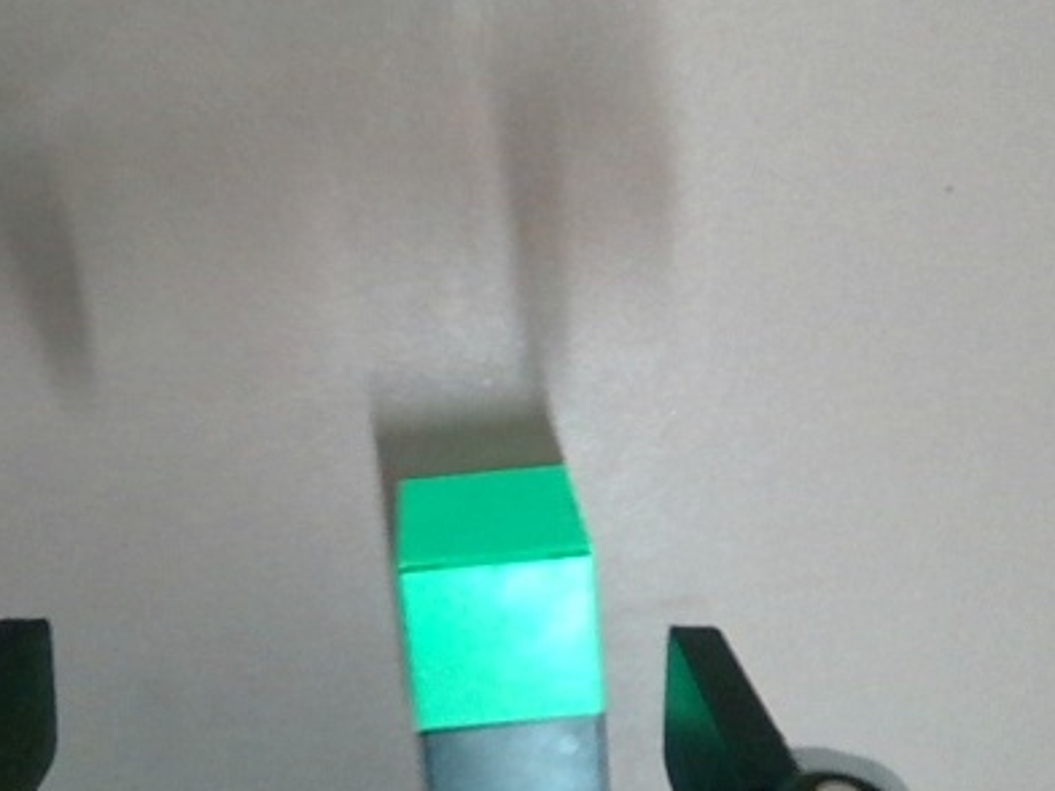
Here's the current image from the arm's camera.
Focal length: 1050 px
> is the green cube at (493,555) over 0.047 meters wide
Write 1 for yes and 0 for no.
0
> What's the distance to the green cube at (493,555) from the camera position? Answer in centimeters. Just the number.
17.9
